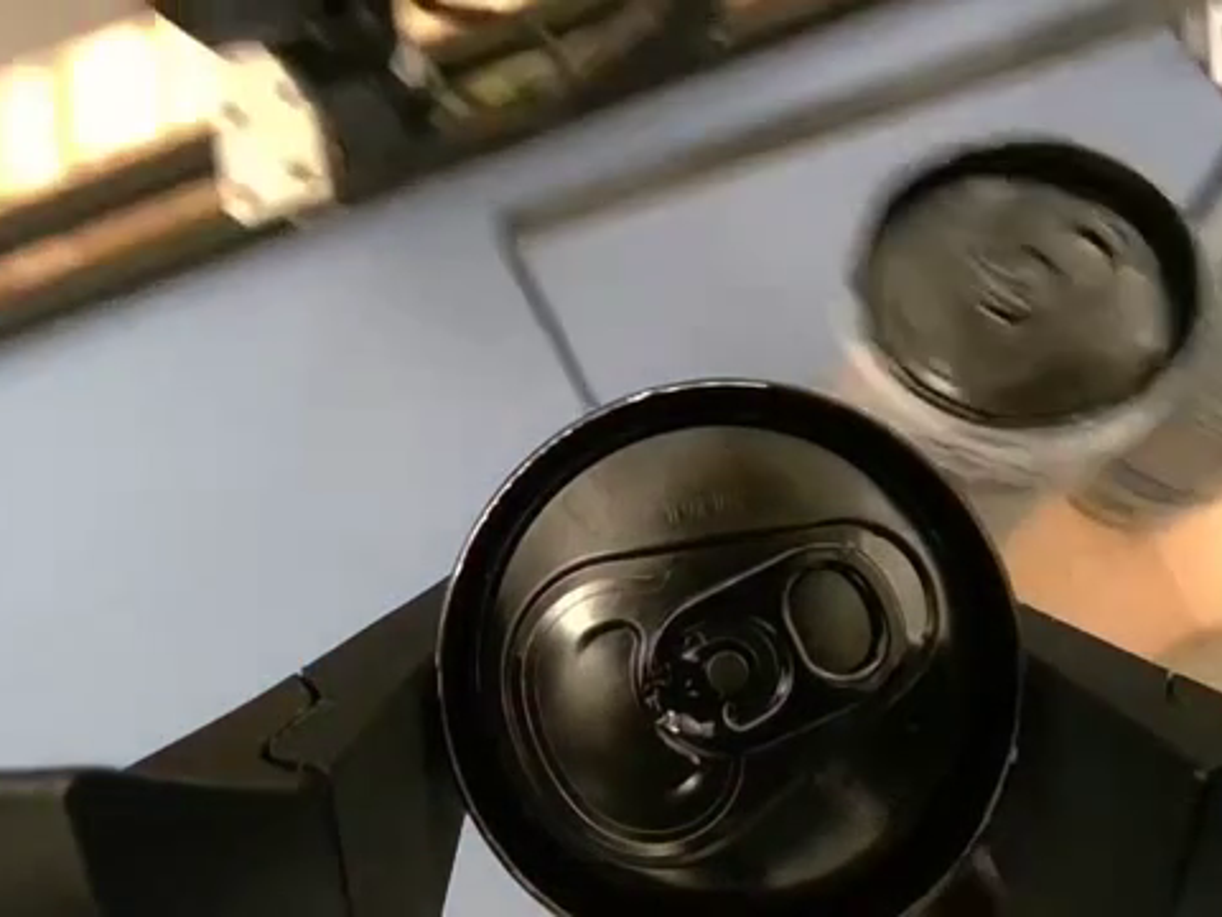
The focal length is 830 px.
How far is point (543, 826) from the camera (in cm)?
8.1
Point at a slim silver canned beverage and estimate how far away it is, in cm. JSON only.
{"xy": [1027, 268], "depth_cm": 13.3}
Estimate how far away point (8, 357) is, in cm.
42.2
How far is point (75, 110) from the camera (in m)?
0.473
